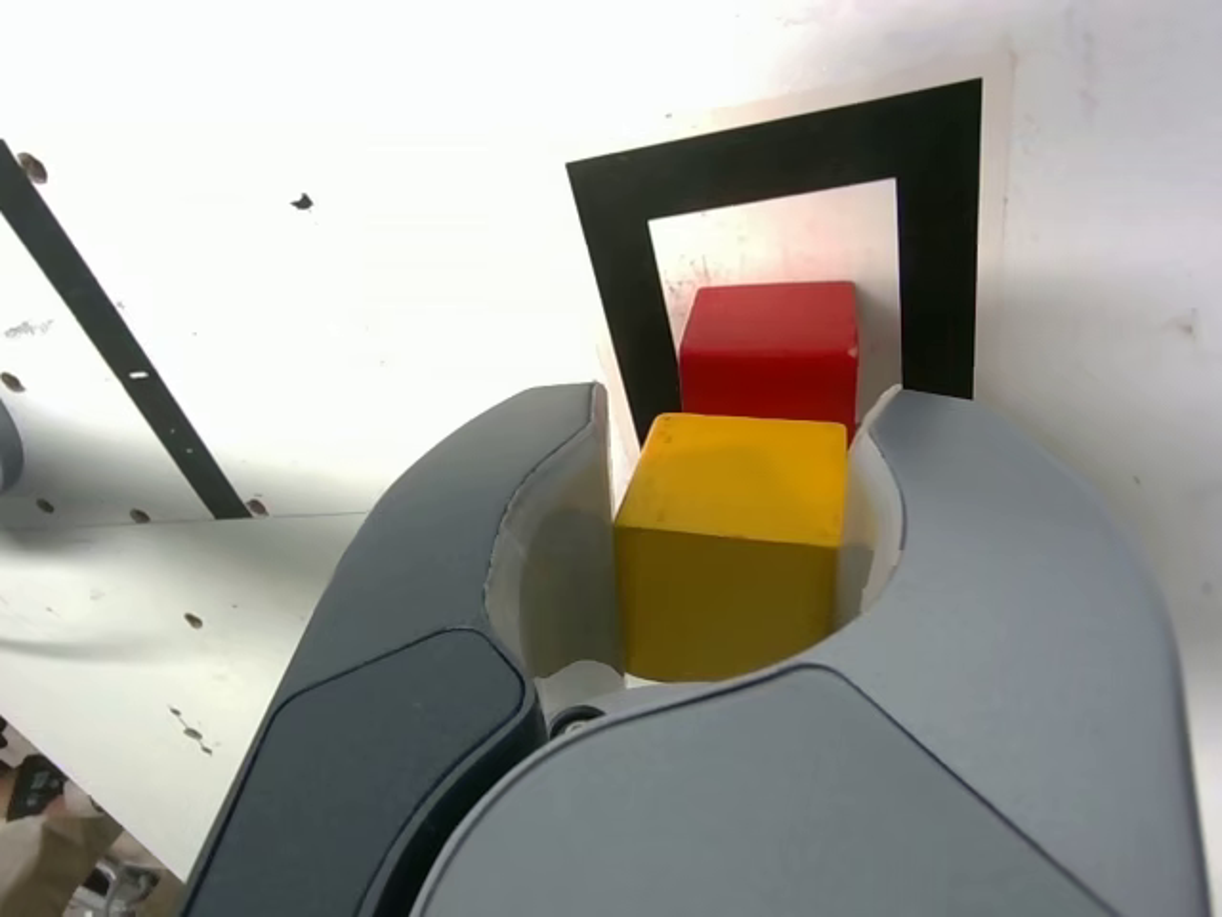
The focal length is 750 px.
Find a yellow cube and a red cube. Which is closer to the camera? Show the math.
Yellow cube: at (690, 593), depth ~ 11.8 cm
Red cube: at (770, 348), depth ~ 16.9 cm
Depths: 11.8 < 16.9
Closer to the camera: yellow cube
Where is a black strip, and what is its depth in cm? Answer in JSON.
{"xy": [193, 463], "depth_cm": 29.2}
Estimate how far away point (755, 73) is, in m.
0.170
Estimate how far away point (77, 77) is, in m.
0.207
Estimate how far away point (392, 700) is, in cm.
7.1
